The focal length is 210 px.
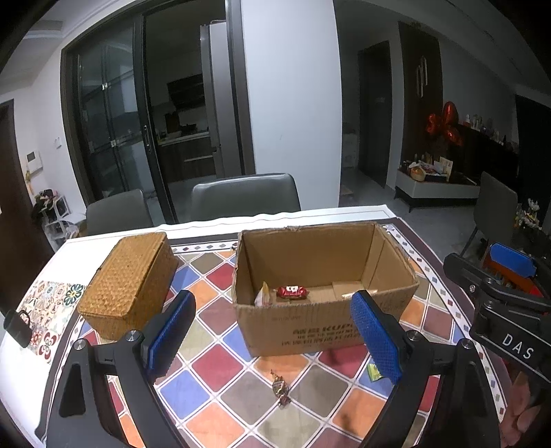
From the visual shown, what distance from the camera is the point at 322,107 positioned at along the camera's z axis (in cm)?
113.8

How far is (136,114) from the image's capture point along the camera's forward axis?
3.694 feet

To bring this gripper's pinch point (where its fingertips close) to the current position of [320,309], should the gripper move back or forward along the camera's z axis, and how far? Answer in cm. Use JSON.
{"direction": "forward", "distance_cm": 8.7}

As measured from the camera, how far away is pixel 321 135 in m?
1.244

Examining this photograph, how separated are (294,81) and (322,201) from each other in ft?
2.847

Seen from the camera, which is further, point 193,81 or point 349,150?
point 349,150

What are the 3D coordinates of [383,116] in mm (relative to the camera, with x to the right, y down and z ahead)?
(1496, -1601, 2275)

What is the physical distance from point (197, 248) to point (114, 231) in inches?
20.11

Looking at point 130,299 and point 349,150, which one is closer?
point 130,299

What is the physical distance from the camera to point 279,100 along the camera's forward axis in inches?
43.41

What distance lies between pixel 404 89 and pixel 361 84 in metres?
1.159

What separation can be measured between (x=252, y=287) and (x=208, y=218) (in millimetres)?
402

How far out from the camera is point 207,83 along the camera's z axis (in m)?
1.188

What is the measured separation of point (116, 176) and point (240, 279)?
68.59 inches

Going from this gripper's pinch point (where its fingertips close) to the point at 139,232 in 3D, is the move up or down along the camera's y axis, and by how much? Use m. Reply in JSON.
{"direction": "up", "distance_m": 0.041}

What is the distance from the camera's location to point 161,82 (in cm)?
239.7

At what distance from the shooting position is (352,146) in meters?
3.151

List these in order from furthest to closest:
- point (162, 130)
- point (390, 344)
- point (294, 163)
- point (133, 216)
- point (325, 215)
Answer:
1. point (162, 130)
2. point (294, 163)
3. point (133, 216)
4. point (325, 215)
5. point (390, 344)

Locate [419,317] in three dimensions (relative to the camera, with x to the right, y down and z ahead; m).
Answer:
(0.284, 0.162, 0.316)

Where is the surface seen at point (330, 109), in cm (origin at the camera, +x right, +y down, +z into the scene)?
(36.7, -79.8, 114.5)

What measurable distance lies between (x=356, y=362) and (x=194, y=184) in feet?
10.582

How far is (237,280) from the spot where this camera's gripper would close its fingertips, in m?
0.133

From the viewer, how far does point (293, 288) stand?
0.370 metres

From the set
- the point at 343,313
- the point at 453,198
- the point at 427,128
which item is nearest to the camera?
the point at 343,313

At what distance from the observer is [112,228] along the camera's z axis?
0.729 metres

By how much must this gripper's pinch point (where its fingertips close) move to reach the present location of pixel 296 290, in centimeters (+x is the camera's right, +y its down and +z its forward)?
(4.2, 6.5, 23.7)

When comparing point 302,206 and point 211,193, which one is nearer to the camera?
point 211,193
